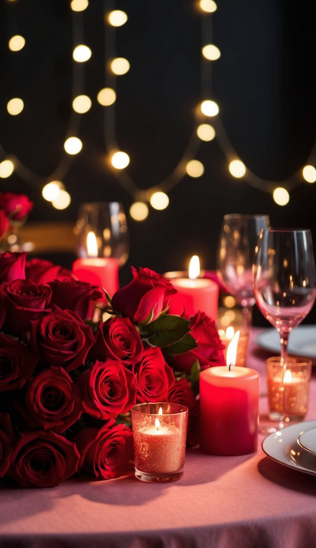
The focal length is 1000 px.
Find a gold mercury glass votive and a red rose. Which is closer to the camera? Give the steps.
Gold mercury glass votive: pixel (290, 387), depth ≈ 126.9 cm
Red rose: pixel (42, 459), depth ≈ 102.4 cm
Depths: 102.4 < 126.9
Closer: red rose
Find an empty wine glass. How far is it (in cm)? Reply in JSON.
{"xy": [240, 257], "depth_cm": 150.1}
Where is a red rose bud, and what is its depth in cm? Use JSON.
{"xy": [143, 296], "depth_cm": 109.4}
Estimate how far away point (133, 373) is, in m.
1.063
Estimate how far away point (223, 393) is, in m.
1.127
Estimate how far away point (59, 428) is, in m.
1.021
